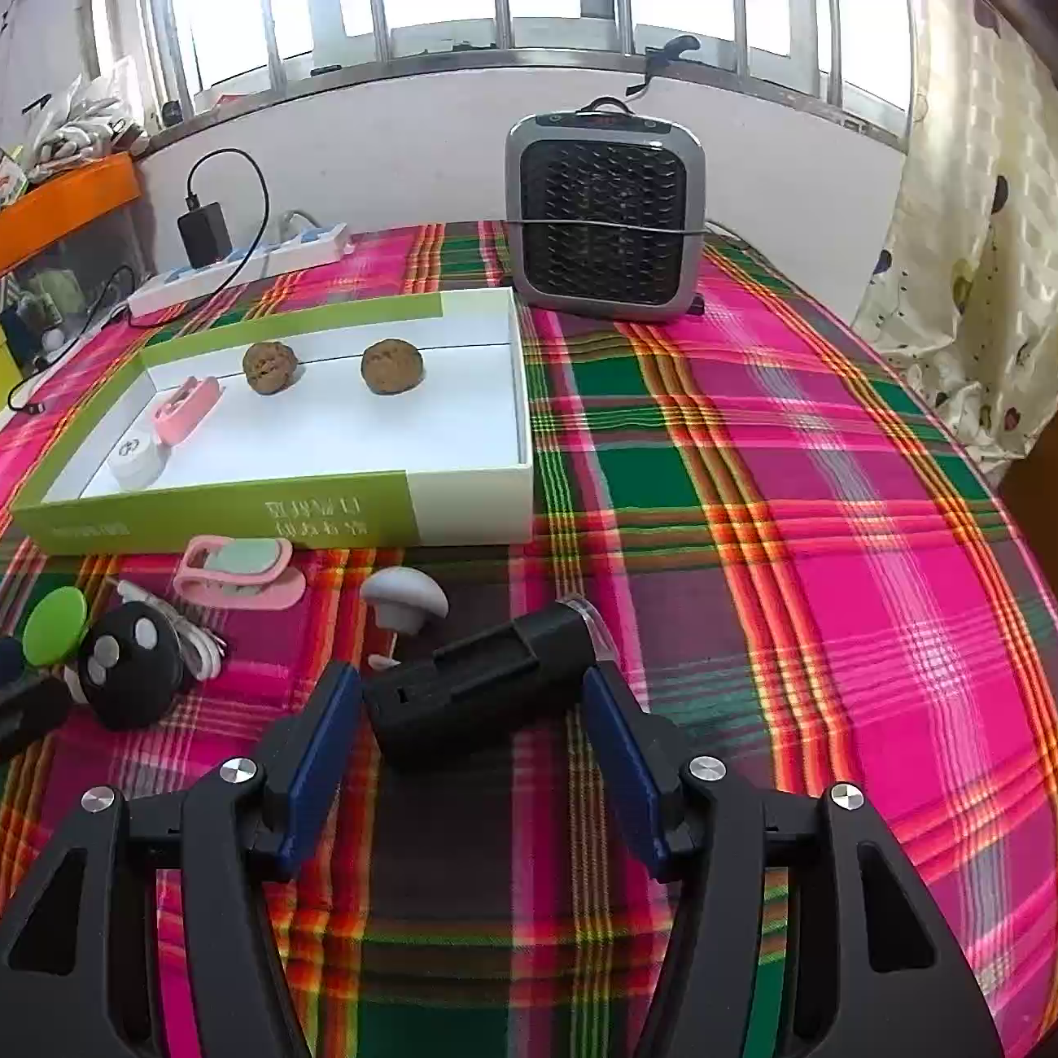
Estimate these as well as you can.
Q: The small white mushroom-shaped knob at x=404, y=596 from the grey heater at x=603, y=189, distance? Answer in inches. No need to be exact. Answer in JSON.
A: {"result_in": 9}
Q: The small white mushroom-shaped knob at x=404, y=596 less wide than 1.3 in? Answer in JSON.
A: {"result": true}
